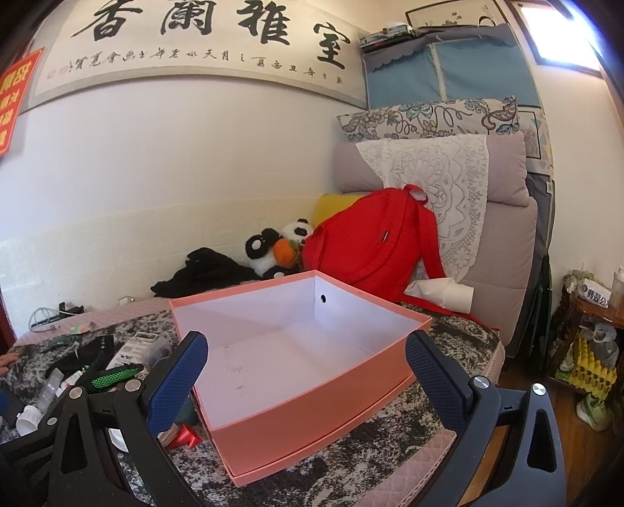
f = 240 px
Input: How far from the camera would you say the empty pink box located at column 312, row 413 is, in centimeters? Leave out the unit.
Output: 21.0
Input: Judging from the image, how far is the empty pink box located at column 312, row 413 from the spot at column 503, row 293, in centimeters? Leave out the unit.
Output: 68.3
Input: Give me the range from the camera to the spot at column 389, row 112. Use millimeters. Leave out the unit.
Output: 804
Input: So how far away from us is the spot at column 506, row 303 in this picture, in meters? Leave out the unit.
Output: 0.531
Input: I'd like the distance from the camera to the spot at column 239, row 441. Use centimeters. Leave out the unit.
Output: 16.4
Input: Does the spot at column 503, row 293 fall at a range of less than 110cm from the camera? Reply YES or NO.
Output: YES.
